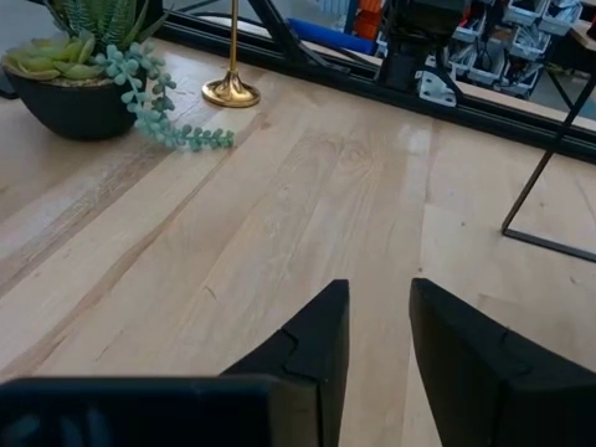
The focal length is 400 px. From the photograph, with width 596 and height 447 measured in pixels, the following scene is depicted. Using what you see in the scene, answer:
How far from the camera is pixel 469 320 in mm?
75

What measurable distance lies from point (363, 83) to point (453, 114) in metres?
0.130

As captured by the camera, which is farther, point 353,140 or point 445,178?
point 353,140

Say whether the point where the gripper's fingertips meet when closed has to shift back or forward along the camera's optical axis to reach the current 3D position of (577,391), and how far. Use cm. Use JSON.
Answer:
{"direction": "back", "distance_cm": 6.8}

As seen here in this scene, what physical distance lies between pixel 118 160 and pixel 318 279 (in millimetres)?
206

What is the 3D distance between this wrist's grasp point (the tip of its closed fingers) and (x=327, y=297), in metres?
0.022

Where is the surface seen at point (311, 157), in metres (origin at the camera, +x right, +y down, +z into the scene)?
(0.014, -0.067, 0.412)

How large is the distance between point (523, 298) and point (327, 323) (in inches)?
10.95

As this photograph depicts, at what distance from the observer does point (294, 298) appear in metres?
0.269

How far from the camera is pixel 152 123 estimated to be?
1.213ft

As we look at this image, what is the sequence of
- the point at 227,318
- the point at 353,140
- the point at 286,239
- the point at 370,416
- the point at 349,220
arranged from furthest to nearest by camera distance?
the point at 353,140
the point at 349,220
the point at 286,239
the point at 227,318
the point at 370,416

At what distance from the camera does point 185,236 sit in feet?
0.987

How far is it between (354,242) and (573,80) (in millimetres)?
4383

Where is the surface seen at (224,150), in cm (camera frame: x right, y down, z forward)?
(-7.0, -7.0, 39.7)

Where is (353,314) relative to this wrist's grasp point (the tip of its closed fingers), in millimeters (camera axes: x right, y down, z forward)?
(15, 41, 157)

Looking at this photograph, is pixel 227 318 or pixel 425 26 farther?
pixel 425 26

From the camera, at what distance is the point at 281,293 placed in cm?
27.0

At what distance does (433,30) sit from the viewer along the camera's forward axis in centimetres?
48.4

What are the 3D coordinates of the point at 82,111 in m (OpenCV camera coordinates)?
(-0.173, -0.091, 0.345)

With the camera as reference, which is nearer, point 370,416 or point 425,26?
point 370,416

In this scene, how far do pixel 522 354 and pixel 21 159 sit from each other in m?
0.388

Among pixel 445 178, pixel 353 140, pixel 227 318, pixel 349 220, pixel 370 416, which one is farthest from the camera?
pixel 353 140

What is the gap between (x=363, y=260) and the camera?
0.305 m

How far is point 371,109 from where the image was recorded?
0.527 m

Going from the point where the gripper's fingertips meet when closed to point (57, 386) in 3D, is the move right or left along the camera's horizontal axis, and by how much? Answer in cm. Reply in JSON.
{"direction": "left", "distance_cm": 4.3}

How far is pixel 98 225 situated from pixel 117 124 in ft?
0.382

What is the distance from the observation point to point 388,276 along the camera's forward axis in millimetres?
296
